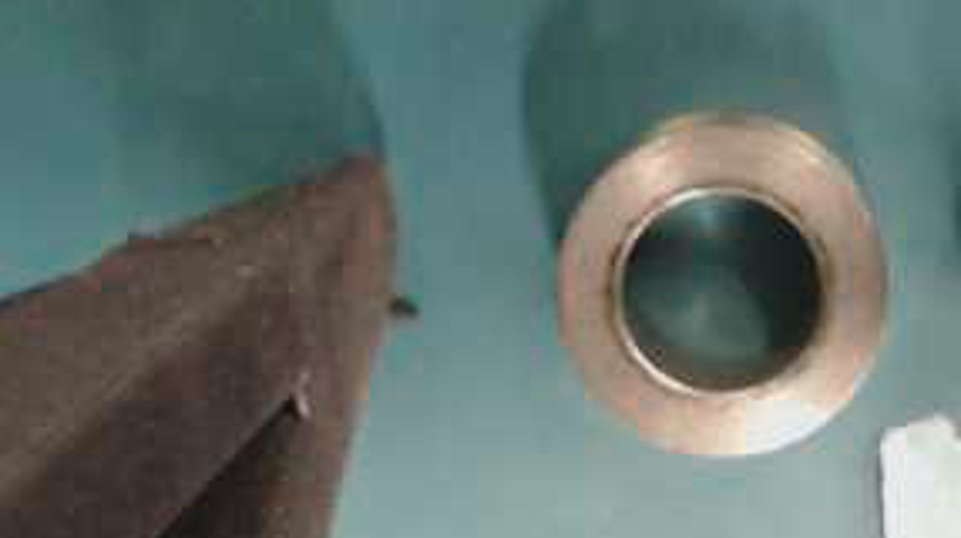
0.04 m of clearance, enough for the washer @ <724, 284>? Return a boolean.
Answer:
true
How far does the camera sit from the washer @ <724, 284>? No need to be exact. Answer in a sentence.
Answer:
The distance from the camera to the washer @ <724, 284> is 6 in.
